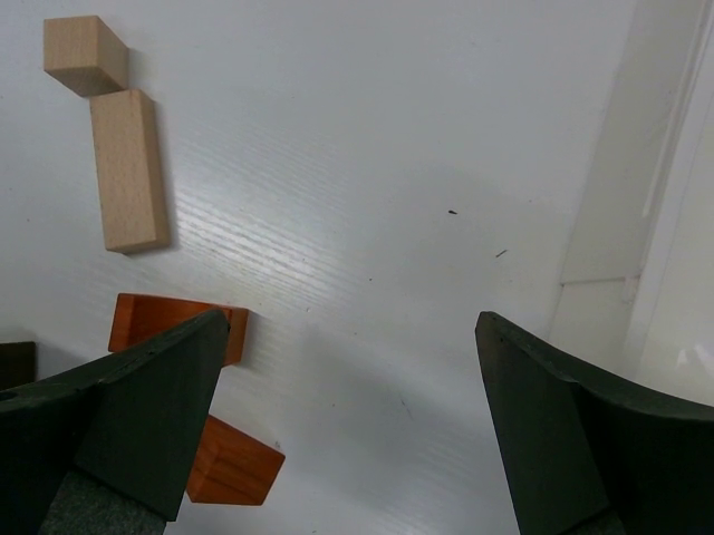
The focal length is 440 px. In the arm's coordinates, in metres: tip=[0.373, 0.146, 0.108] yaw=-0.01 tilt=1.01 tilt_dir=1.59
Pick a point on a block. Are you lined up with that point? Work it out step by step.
Block: at (85, 56)
Spot straight below the gripper: (364, 322)
Error right in the image ≈ -0.148 m
Error up in the image ≈ 0.139 m
Image right, in the arm's axes = (cos(yaw), sin(yaw)) = (cos(-0.01), sin(-0.01)) = (1.000, -0.010)
Image up, in the arm's axes = (-sin(yaw), cos(yaw)) = (0.010, 1.000)
Move = error right × image right + error up × image up = -0.148 × (1.000, -0.010) + 0.139 × (0.010, 1.000) = (-0.147, 0.140) m
Target = tip + move = (0.373, 0.146) + (-0.147, 0.140) = (0.226, 0.286) m
Length of the move = √((-0.147)² + 0.140²) = 0.203 m
Lined up (within 0.02 m)? 0.203 ≥ 0.02, so no
